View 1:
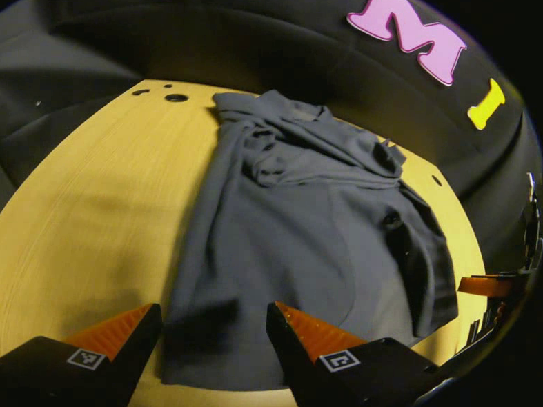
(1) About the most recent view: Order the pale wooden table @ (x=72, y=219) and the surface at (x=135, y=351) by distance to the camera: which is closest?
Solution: surface at (x=135, y=351)
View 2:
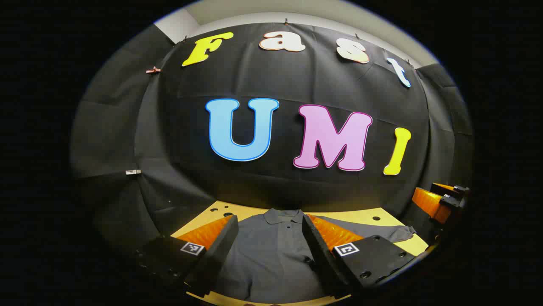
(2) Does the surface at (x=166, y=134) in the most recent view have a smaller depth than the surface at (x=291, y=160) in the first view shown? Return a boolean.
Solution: False
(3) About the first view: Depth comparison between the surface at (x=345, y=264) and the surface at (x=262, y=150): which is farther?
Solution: surface at (x=262, y=150)
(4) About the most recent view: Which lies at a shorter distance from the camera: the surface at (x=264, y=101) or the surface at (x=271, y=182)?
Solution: surface at (x=264, y=101)
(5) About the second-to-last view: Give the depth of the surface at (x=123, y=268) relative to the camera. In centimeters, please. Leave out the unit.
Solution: 15.8
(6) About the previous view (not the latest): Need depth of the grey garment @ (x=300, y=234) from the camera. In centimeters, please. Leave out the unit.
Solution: 24.5
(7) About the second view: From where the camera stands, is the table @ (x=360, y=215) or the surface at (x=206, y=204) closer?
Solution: table @ (x=360, y=215)
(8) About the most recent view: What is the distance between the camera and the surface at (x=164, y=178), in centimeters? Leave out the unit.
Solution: 61.3
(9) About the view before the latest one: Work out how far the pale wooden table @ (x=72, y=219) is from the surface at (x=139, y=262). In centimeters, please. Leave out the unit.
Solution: 10.1
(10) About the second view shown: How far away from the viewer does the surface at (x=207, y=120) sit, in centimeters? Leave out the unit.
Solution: 58.4
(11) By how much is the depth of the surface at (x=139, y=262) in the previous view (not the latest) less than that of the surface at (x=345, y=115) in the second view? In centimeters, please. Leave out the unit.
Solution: 33.1
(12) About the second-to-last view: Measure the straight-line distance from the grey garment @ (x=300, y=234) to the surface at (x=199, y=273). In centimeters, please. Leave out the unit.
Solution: 11.9
